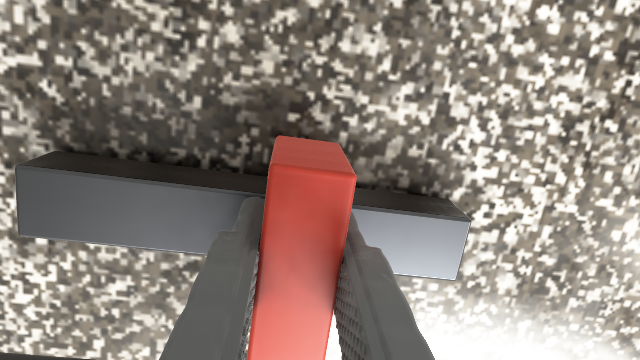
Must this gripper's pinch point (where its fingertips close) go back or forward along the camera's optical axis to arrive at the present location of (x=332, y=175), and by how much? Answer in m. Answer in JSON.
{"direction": "back", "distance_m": 0.066}

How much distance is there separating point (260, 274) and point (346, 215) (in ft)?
0.122

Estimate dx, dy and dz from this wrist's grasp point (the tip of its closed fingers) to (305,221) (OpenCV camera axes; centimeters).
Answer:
(0.7, -0.8, -6.2)

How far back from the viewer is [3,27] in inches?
8.11

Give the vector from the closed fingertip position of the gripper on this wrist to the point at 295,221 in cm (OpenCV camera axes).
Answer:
(0.3, -0.8, -6.2)

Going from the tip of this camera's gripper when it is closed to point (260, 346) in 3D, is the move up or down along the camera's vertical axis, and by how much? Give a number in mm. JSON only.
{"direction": "down", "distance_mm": 40}

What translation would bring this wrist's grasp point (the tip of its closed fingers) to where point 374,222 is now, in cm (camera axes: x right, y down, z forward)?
(3.9, -0.1, 0.2)

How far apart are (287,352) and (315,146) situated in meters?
0.082

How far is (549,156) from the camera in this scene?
0.241 metres

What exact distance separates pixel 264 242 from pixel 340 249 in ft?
0.088

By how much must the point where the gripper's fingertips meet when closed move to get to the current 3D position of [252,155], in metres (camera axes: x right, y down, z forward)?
(-0.025, -0.036, 0.024)

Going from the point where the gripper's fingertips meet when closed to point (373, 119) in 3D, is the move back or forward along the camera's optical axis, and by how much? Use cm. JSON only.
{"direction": "forward", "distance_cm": 2.3}

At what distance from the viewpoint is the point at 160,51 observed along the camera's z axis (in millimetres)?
213

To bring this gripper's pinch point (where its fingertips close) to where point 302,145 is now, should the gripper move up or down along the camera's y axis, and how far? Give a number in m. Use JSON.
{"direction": "up", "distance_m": 0.037}

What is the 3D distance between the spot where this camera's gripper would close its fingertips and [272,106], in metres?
0.065

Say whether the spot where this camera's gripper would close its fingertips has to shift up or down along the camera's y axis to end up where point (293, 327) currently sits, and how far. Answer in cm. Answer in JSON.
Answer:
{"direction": "down", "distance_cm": 3.3}

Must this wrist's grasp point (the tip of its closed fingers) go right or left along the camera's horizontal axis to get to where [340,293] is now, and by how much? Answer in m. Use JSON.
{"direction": "right", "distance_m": 0.019}

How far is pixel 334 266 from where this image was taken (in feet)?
0.493

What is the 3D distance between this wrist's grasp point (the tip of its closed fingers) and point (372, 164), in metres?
0.059

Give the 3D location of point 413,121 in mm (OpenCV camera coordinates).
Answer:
(51, -32, 231)
